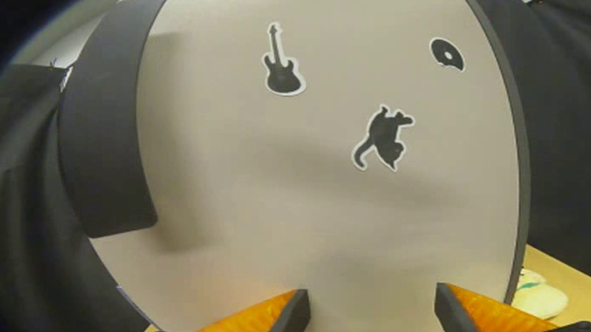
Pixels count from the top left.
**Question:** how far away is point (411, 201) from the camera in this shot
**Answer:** Roughly 149mm.

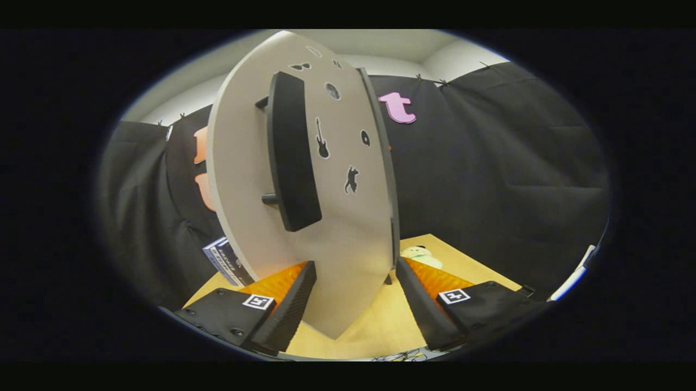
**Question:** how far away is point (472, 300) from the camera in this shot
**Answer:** Roughly 60mm.

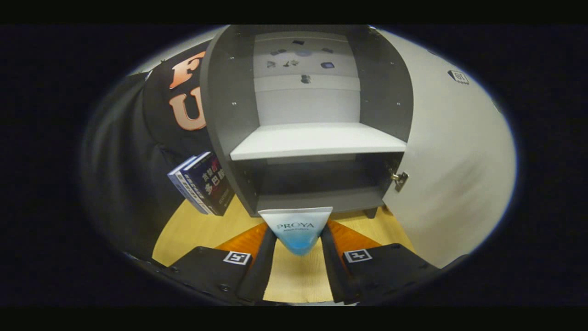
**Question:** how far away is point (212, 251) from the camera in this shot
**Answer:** Roughly 73mm.

